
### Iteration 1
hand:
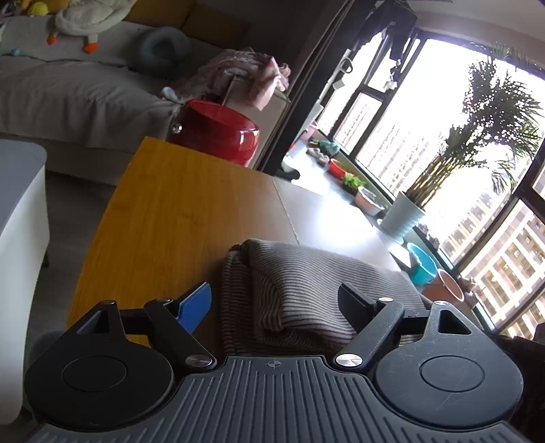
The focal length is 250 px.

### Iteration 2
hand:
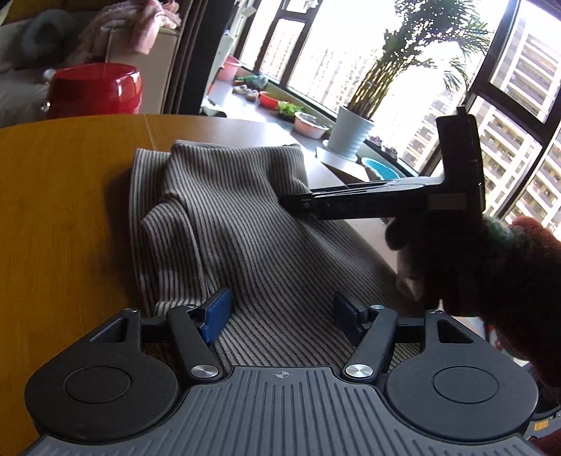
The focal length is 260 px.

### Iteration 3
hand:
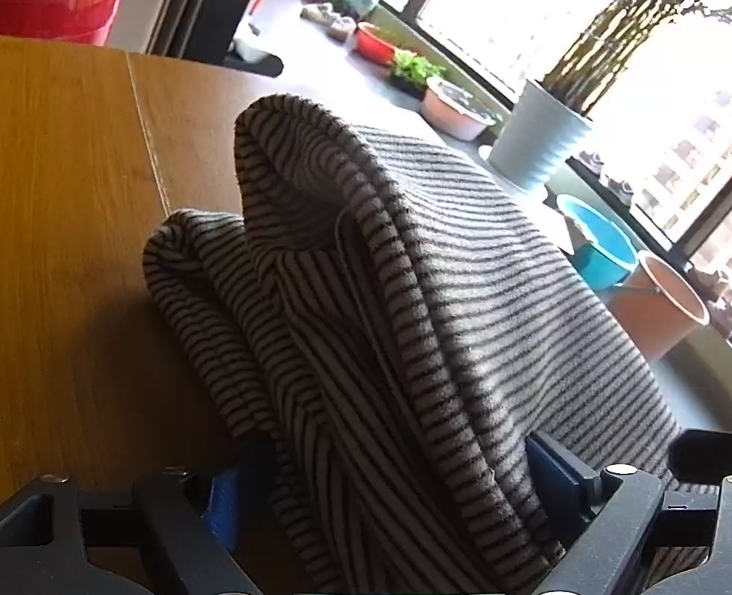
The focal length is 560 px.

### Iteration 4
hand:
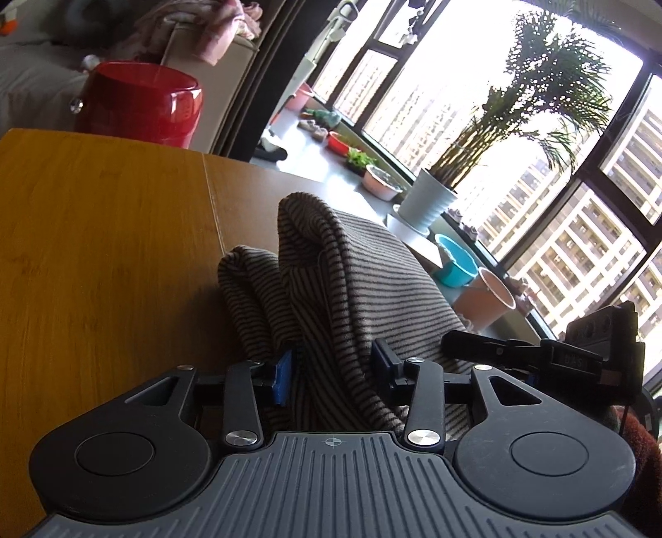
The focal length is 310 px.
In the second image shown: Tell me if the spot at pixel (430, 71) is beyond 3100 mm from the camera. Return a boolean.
False

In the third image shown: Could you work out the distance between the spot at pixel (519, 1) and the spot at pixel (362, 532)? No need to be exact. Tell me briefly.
Around 2801 mm, point to point.

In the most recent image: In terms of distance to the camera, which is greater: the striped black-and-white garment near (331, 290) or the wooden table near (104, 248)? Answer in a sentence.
The wooden table, it's more distant.

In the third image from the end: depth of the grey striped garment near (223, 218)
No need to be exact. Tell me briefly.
Looks like 191 mm.

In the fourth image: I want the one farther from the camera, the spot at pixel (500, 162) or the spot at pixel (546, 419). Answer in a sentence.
The spot at pixel (500, 162) is further.

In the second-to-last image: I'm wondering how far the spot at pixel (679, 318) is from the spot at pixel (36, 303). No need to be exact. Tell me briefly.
Approximately 1639 mm.

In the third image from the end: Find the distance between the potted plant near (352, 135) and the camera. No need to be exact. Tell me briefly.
Estimated at 1850 mm.

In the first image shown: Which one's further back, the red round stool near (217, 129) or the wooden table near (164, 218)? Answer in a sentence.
I'd go with the red round stool.

